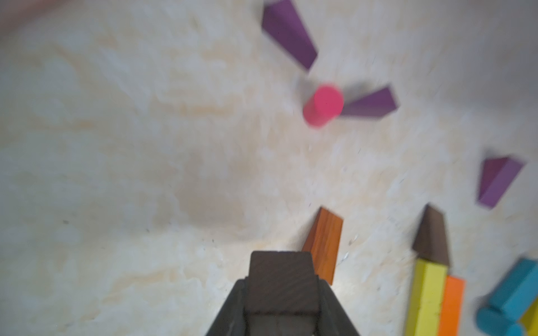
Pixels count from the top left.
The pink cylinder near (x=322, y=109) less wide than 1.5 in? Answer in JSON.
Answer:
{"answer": true}
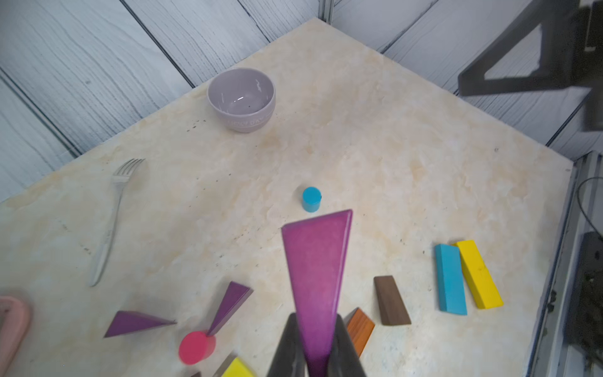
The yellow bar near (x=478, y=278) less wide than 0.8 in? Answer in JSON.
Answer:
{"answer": false}
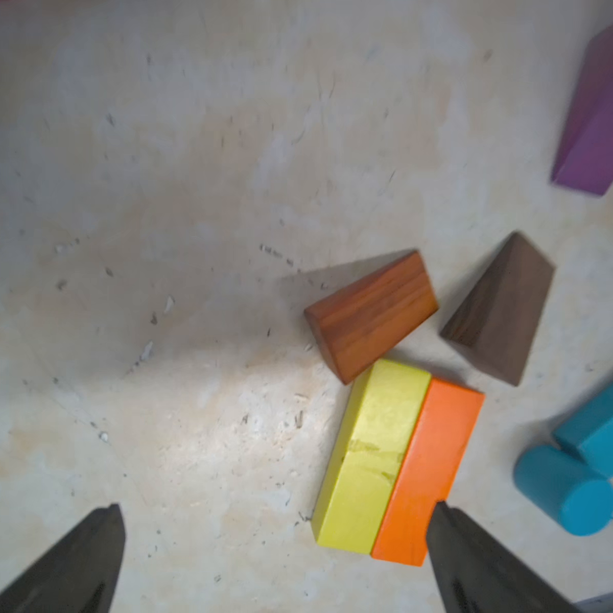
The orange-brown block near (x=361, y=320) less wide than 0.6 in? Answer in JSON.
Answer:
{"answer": false}
